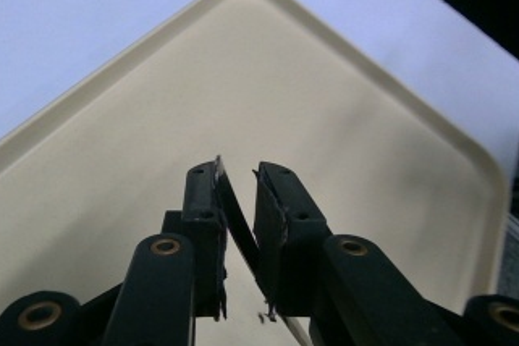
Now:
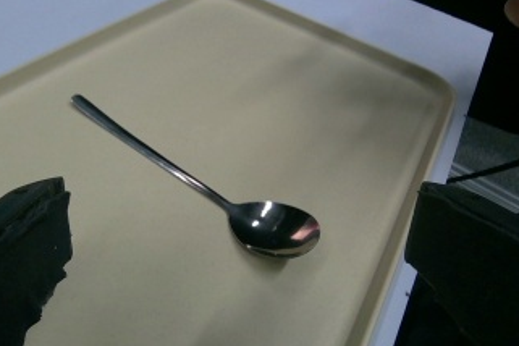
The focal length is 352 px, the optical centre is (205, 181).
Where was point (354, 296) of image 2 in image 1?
out of view
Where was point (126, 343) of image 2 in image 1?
out of view
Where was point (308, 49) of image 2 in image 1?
[359, 98]
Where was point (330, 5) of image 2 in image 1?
[378, 17]
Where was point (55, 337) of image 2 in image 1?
out of view
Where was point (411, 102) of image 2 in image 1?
[463, 190]
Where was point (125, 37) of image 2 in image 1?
[137, 69]
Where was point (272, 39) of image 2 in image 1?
[319, 78]
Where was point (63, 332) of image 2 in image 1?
out of view
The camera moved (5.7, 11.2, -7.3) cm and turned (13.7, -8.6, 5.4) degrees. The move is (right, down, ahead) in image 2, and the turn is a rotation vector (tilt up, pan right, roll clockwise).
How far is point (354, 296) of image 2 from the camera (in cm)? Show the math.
In image 1: out of view, so can't triangulate
Depth ~ 17.8 cm
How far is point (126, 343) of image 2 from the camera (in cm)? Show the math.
In image 1: out of view, so can't triangulate
Depth ~ 15.0 cm
